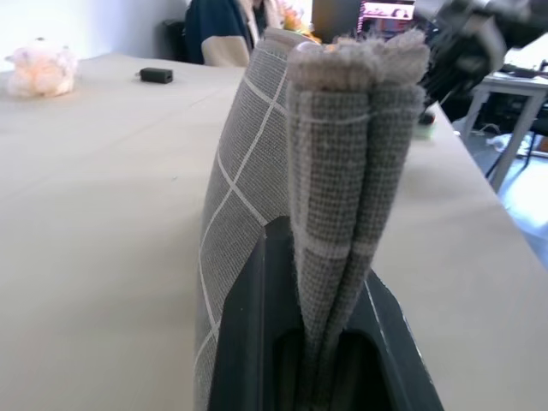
Looking at this photo, would you say pixel (42,60) is nearer to the camera than pixel (262,169)? Return a boolean. false
The seated person — depth, in mm? Just the number. 899
